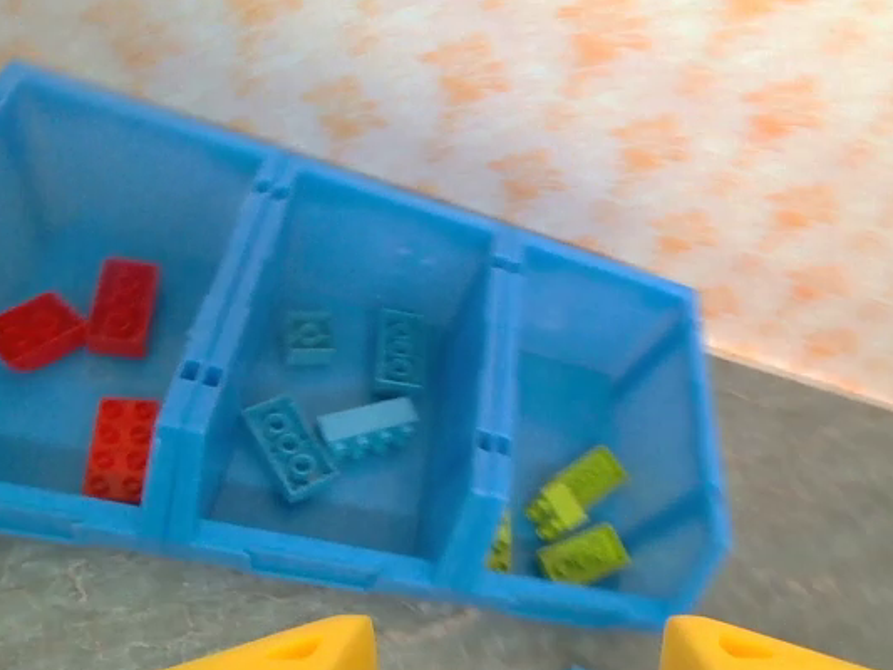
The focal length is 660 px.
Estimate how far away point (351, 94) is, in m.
0.47
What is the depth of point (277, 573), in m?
0.37
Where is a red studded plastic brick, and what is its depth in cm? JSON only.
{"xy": [121, 315], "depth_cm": 41.2}
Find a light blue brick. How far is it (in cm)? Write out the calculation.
Pixel: (381, 426)
Edge pixels: (324, 440), (418, 419)
Span in pixels = sqrt((418 - 324)^2 + (440 - 419)^2) = 96 px
Actual span: about 6.3 cm
Distance from the camera = focal length * actual span / span in pixels = 660 * 6.3 / 96 = 43.3 cm
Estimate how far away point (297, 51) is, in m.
0.44
